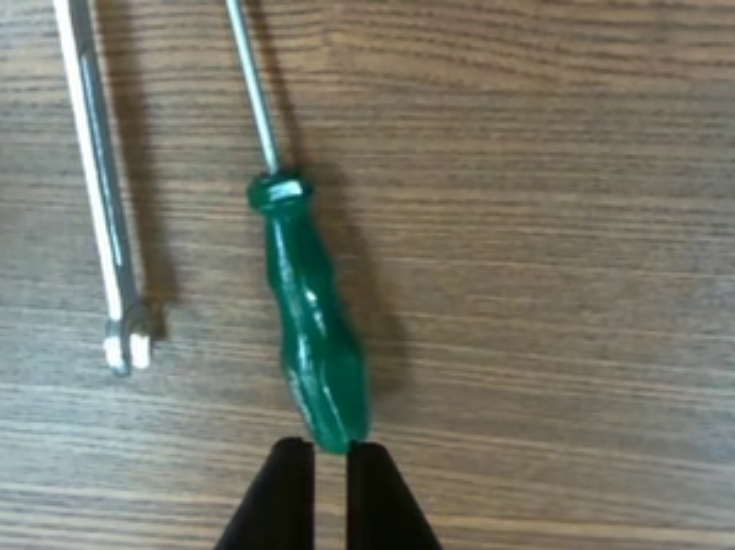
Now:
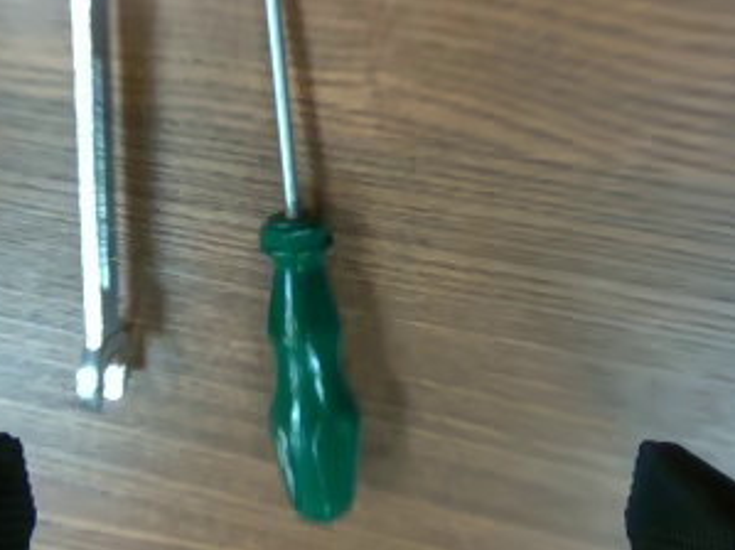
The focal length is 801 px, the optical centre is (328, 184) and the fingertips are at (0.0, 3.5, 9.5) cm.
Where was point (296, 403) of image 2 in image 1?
[301, 342]
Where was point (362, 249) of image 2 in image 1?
[344, 197]
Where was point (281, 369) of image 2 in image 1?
[284, 313]
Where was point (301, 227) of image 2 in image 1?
[282, 180]
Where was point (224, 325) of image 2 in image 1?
[233, 286]
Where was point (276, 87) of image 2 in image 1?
[243, 60]
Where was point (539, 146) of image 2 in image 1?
[485, 77]
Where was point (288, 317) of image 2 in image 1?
[283, 264]
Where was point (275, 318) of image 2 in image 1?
[272, 268]
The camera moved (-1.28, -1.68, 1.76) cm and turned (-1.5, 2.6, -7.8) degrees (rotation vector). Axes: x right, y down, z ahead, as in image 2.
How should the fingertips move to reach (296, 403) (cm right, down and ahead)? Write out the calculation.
Match in image 1: (301, 342)
Lens distortion: small
Without the rotation = (301, 342) rotated by (1.5, -2.6, 7.8) degrees = (245, 313)
Disparity in y = 313 - 403 = -90 px
Pixels from centre = 313 - 184 = 129 px
Depth = (focal length × move down - pixels from centre × move ahead) / disparity = (801 × (-1.68) - 129 × 1.76) / (-90) = (-1345.68 - 227.04) / (-90) = -1572.72 / (-90) = 17.5 cm
Right of the camera = (x - centre x) × depth / focal length = (296 - 328) × 17.5 / 801 = -0.7 cm
Down from the camera = (y - centre y) × depth / focal length = (403 - 184) × 17.5 / 801 = 4.8 cm
Offset = (right, down, depth) - fingertips = (-0.7, 4.8, 17.5) - (0.0, 3.5, 9.5) = (-0.7, 1.3, 8.0) cm
If I closed now, would that point be between the fingertips? no
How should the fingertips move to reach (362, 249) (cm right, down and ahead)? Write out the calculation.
Match in image 1: (344, 197)
Lens distortion: small
Without the rotation = (344, 197) rotated by (1.5, -2.6, 7.8) degrees = (307, 176)
Disparity in y = 176 - 249 = -73 px
Pixels from centre = 176 - 184 = -8 px
Depth = (focal length × move down - pixels from centre × move ahead) / disparity = (801 × (-1.68) - (-8) × 1.76) / (-73) = (-1345.68 - (-14.08)) / (-73) = -1331.6 / (-73) = 18.2 cm
Right of the camera = (x - centre x) × depth / focal length = (362 - 328) × 18.2 / 801 = 0.8 cm
Down from the camera = (y - centre y) × depth / focal length = (249 - 184) × 18.2 / 801 = 1.5 cm
Offset = (right, down, depth) - fingertips = (0.8, 1.5, 18.2) - (0.0, 3.5, 9.5) = (0.8, -2.0, 8.7) cm
If I closed now, would that point be between the fingertips? no
